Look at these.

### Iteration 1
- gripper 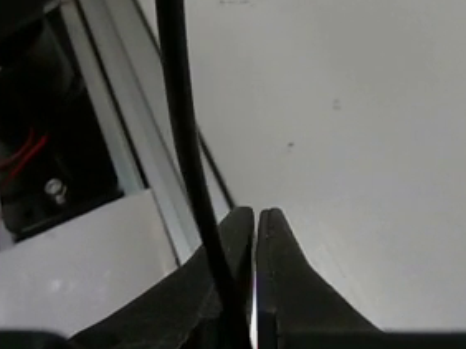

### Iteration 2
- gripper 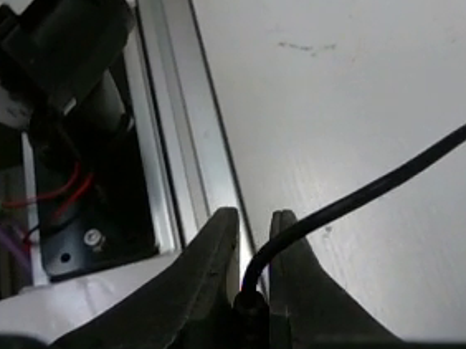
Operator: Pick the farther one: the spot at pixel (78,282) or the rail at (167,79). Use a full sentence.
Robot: Of the spot at pixel (78,282) and the rail at (167,79), the more remote from the camera is the rail at (167,79).
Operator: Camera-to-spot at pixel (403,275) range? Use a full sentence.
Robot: The distance between the lens and the spot at pixel (403,275) is 375 millimetres.
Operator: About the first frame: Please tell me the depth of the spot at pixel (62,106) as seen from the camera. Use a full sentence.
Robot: The depth at the spot at pixel (62,106) is 424 millimetres.
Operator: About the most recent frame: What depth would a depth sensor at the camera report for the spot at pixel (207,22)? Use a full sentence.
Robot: Measured from the camera, the spot at pixel (207,22) is 477 millimetres away.
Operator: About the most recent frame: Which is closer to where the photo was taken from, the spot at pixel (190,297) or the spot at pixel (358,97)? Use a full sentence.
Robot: Looking at the spot at pixel (190,297) and the spot at pixel (358,97), the camera sits closer to the spot at pixel (190,297).
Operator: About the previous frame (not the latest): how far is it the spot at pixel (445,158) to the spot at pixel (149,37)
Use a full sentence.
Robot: As the crow flies, the spot at pixel (445,158) to the spot at pixel (149,37) is 232 millimetres.
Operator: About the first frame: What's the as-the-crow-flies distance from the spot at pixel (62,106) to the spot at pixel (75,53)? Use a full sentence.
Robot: Going straight from the spot at pixel (62,106) to the spot at pixel (75,53) covers 64 millimetres.
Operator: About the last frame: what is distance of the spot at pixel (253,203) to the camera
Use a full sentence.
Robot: The distance from the camera to the spot at pixel (253,203) is 407 millimetres.
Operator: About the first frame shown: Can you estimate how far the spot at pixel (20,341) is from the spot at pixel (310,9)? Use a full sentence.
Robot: A string stretched from the spot at pixel (310,9) to the spot at pixel (20,341) would measure 442 millimetres.
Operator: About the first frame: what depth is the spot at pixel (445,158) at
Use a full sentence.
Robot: The spot at pixel (445,158) lies at roughly 363 millimetres from the camera.
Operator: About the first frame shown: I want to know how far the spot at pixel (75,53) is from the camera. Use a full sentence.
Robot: The spot at pixel (75,53) lies at roughly 471 millimetres from the camera.
